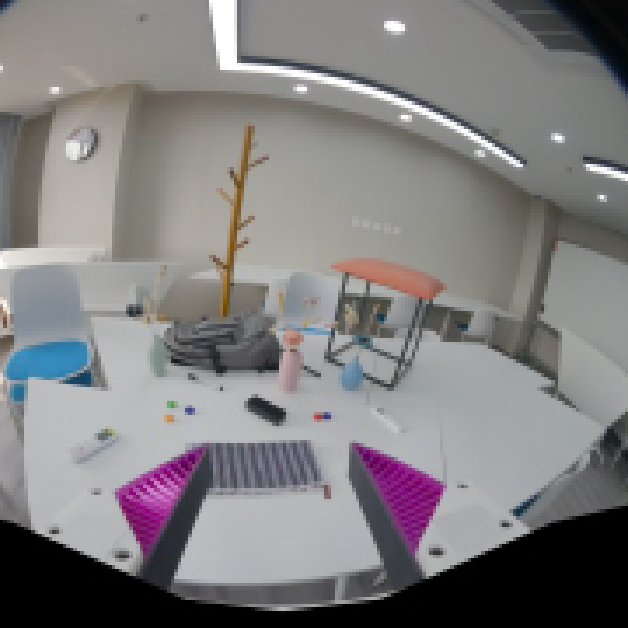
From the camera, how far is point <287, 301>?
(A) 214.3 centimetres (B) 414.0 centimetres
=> A
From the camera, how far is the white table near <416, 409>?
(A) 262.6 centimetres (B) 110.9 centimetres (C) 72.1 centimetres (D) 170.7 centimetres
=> B
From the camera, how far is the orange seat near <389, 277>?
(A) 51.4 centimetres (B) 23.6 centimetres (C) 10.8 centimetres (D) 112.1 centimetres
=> D
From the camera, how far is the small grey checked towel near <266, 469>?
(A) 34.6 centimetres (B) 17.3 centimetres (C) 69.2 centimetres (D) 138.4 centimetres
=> C
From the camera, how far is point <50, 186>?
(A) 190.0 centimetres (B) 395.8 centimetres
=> A
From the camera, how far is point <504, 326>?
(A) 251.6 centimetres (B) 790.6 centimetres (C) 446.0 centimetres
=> C
